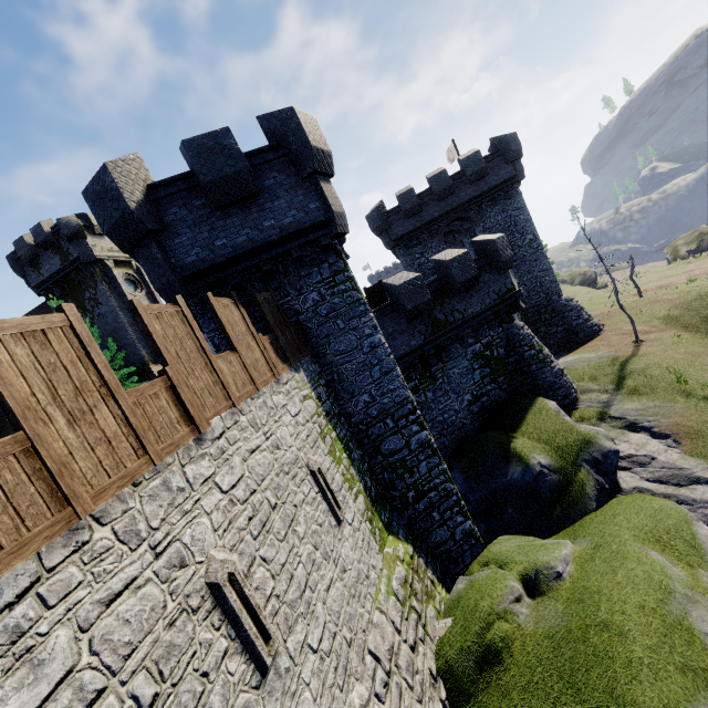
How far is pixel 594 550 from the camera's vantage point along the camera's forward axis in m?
10.1

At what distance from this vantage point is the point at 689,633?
22.9 ft

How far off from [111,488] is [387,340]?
13936 mm

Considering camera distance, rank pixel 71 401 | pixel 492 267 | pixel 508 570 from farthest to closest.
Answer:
pixel 492 267 → pixel 508 570 → pixel 71 401

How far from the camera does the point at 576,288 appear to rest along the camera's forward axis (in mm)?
65312

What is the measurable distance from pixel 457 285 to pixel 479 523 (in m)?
11.0

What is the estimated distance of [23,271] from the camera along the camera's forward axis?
29.9 m

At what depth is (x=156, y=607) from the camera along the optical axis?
3.75 m

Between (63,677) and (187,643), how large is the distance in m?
1.26

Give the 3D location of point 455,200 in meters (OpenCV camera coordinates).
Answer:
(7.51, -11.37, 26.28)

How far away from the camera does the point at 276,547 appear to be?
582 centimetres

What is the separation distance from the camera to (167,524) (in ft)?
14.0

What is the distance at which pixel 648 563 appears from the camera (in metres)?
8.61

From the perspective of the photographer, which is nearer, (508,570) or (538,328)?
(508,570)

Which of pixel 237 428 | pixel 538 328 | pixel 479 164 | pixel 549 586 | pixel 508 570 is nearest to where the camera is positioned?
pixel 237 428

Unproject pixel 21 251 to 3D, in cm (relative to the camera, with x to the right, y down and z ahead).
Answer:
(-2729, -840, 2906)

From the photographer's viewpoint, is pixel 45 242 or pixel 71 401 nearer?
pixel 71 401

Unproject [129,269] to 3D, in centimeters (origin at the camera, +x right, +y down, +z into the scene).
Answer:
(-2092, -790, 3306)

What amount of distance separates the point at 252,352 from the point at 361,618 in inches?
235

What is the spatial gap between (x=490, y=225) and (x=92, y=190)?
25051mm

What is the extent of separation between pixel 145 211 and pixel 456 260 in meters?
13.2

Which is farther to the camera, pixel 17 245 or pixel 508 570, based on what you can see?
pixel 17 245

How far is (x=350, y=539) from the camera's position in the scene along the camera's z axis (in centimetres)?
822
